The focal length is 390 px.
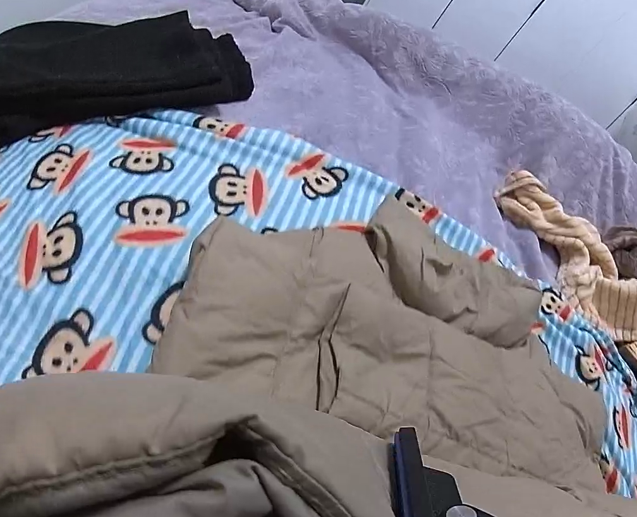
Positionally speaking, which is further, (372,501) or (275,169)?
(275,169)

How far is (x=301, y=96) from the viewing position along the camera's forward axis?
24.83 inches

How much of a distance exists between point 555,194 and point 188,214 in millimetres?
741

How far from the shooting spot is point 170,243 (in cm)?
35.9

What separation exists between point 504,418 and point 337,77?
672 millimetres

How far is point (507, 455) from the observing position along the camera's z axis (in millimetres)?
301

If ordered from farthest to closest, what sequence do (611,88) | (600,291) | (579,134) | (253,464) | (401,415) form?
(611,88) > (579,134) > (600,291) > (401,415) > (253,464)

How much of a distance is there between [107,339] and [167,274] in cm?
8.2

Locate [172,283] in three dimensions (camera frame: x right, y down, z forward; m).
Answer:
(-0.133, 0.018, 0.337)

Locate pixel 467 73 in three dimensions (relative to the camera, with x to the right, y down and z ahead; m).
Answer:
(0.324, -0.453, 0.799)

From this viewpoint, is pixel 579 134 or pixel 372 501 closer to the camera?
pixel 372 501

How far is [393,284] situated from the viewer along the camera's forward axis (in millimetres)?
400

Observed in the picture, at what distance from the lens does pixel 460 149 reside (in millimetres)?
746

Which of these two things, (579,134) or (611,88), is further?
(611,88)

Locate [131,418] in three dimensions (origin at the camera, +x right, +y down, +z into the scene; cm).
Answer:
(-3.6, 2.8, 6.3)

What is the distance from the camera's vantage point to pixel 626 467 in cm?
36.9

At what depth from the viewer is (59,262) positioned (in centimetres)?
30.1

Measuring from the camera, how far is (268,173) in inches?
18.48

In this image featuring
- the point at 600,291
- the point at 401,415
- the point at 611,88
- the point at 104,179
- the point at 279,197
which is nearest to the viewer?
the point at 401,415

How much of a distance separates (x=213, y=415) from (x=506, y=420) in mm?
350

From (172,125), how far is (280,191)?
0.544 ft

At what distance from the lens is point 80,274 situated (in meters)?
0.304

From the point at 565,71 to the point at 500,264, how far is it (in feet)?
6.083
